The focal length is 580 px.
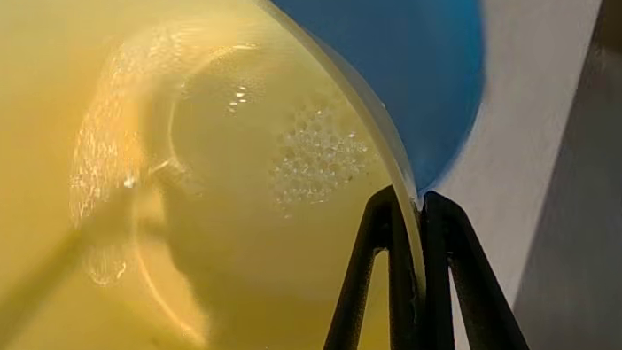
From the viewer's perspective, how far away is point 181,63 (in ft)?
0.59

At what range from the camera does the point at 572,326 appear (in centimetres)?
57.4

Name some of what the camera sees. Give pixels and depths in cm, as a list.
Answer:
- yellow bowl (139, 214): 19.3 cm

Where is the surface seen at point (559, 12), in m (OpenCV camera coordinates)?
(0.138, -0.089, 0.320)

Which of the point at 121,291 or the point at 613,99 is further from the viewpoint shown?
the point at 613,99

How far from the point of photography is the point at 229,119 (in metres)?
0.18

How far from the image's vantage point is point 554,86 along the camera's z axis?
0.32m

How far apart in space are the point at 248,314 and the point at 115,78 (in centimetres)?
8.4

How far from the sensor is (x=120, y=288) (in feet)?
0.64

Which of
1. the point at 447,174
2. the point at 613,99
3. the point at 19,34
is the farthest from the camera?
the point at 613,99

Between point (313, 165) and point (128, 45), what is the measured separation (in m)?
0.06

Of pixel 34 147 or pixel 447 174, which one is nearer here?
pixel 34 147

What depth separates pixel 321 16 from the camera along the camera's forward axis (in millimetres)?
298

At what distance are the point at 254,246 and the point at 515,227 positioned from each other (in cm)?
18.8

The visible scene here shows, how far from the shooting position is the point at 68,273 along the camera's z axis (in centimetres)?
18.9

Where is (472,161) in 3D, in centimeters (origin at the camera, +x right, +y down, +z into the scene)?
(8.9, -0.7, 31.4)

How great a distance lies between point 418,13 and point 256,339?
19.1 centimetres

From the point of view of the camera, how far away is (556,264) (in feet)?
1.86
